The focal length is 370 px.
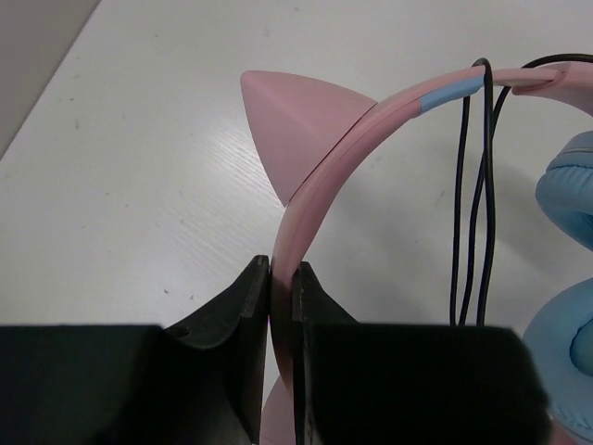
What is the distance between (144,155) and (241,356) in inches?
12.23

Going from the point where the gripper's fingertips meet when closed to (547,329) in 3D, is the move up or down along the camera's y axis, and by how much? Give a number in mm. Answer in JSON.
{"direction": "down", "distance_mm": 31}

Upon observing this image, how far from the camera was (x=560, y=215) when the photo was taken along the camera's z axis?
159mm

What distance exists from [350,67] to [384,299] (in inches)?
8.20

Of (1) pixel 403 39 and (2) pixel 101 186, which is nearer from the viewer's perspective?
(1) pixel 403 39

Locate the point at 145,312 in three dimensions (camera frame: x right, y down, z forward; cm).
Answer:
(-14.4, 8.3, 34.5)

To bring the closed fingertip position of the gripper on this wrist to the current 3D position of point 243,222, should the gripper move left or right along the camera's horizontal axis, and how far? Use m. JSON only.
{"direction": "left", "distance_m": 0.043}

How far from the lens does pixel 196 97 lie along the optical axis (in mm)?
335

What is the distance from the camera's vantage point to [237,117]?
13.08 inches

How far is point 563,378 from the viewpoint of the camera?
15.5 cm

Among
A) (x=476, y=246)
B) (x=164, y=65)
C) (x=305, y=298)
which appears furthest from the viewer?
(x=164, y=65)

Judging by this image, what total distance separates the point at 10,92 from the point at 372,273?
36.3 cm

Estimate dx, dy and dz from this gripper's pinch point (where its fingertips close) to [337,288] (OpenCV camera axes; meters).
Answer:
(0.043, 0.040, 0.177)

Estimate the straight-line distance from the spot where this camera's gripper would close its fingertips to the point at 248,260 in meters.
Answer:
0.19

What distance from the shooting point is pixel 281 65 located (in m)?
0.33

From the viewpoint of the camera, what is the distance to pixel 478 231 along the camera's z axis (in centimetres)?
31.3

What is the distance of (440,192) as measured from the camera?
0.32 metres

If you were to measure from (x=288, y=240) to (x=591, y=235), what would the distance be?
136 millimetres

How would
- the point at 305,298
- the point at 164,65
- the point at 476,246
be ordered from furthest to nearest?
the point at 164,65, the point at 476,246, the point at 305,298

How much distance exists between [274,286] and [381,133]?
62 millimetres

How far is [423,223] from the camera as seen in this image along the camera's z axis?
31.8cm

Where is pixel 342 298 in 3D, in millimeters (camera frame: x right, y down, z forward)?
(41, 65, 326)

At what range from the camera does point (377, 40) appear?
0.32 metres

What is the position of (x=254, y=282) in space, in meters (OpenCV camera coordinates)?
(-0.013, 0.018, 0.115)

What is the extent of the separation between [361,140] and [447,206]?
0.753ft

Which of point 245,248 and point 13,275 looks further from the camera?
point 13,275

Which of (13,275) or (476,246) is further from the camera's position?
(13,275)
